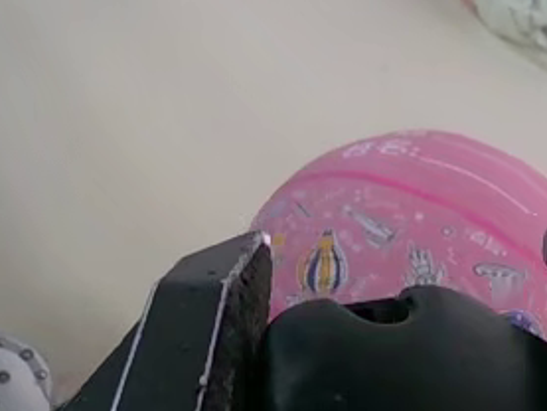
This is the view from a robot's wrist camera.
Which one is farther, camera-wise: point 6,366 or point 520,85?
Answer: Point 520,85 is farther.
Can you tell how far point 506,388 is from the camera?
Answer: That's 73 millimeters.
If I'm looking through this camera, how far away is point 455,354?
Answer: Roughly 76 millimeters from the viewpoint.
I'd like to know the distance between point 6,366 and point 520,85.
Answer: Straight line: 480 millimeters.
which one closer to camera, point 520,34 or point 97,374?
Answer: Point 97,374 is closest.
